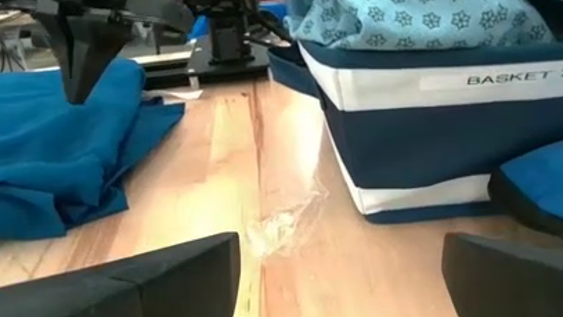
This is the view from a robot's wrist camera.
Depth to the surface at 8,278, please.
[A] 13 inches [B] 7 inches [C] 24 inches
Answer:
[A] 13 inches
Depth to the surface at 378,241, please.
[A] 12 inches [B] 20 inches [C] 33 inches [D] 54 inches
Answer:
[A] 12 inches
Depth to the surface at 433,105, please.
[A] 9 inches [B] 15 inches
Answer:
[A] 9 inches
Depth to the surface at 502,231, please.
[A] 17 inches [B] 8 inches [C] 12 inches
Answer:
[C] 12 inches
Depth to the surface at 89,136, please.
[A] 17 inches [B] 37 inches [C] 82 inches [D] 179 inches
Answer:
[A] 17 inches
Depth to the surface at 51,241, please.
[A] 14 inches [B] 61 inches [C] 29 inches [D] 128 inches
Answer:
[A] 14 inches
